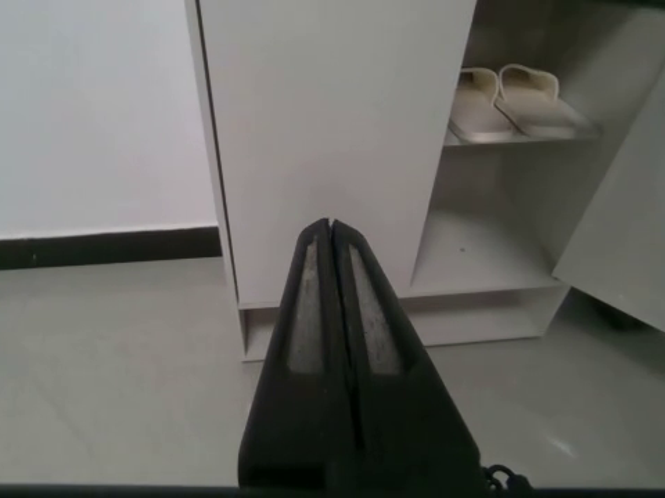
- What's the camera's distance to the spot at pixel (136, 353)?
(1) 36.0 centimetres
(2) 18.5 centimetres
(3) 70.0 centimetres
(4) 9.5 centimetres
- (3) 70.0 centimetres
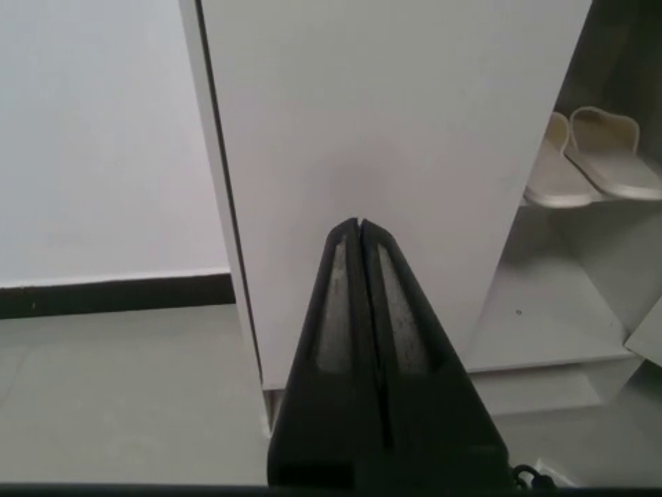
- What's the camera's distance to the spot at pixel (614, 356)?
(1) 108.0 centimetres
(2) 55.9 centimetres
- (2) 55.9 centimetres
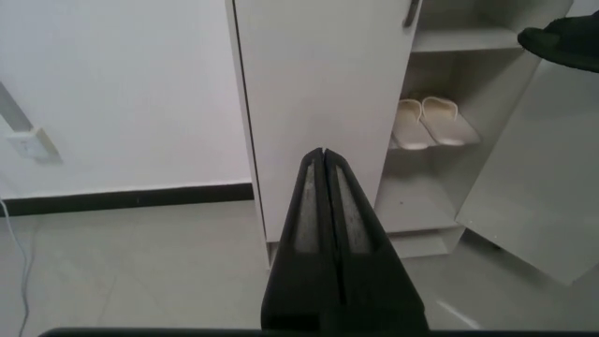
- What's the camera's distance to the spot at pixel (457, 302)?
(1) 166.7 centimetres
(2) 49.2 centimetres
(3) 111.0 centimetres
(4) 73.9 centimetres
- (4) 73.9 centimetres
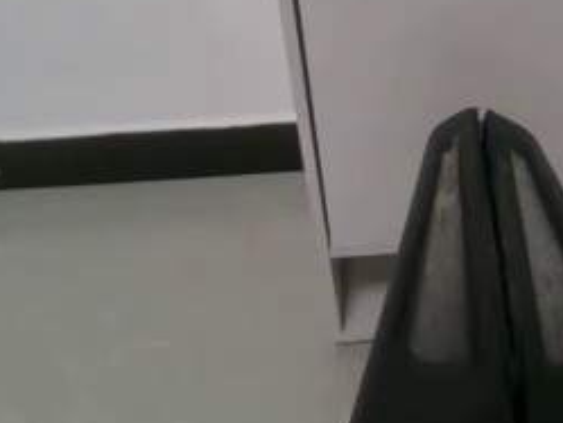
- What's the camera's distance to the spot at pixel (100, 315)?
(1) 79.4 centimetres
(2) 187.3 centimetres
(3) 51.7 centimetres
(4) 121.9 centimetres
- (1) 79.4 centimetres
